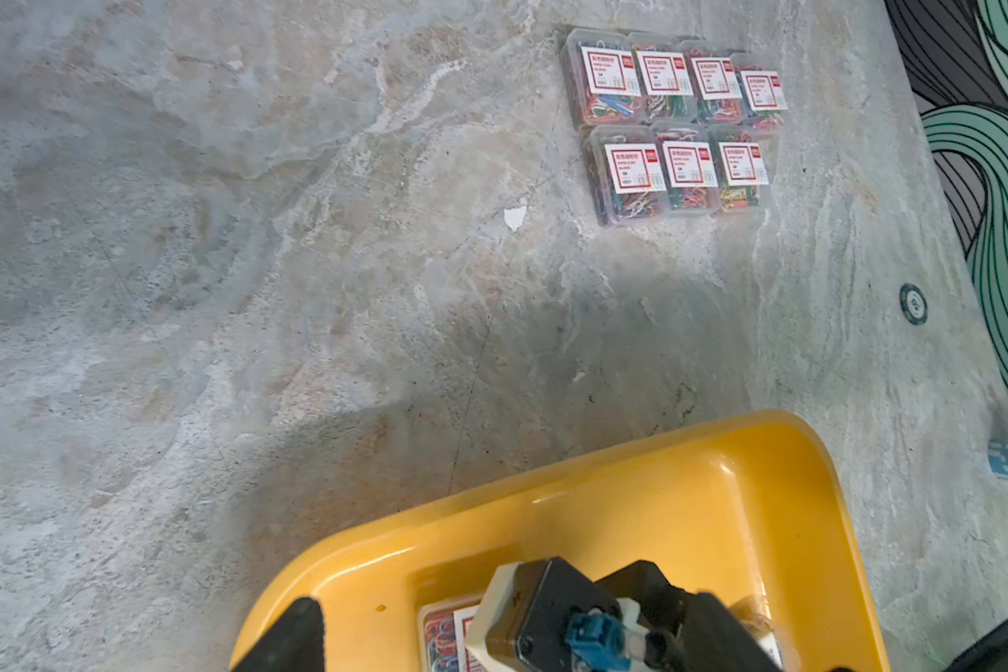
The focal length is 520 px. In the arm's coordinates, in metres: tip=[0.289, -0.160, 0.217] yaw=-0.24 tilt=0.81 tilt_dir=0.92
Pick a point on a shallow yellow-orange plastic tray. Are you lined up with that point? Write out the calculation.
Shallow yellow-orange plastic tray: pixel (715, 500)
Spot straight below the gripper: (379, 531)
Offset right in the image ~ 0.246 m
Offset up in the image ~ 0.001 m
Image right, in the arm's axes = (cos(yaw), sin(yaw)) = (cos(-0.24), sin(-0.24)) = (0.971, -0.238)
Image up, in the arm's axes = (-sin(yaw), cos(yaw)) = (0.238, 0.971)
Move = offset right * image right + offset up * image up = 0.246 * (0.971, -0.238) + 0.001 * (0.238, 0.971) = (0.239, -0.058) m
Target = tip + move = (0.289, -0.160) + (0.239, -0.058) = (0.528, -0.218) m
Distance to move = sqrt(0.239**2 + (-0.058)**2) = 0.246 m
Lined up (within 0.02 m)? 0.246 >= 0.02, so no
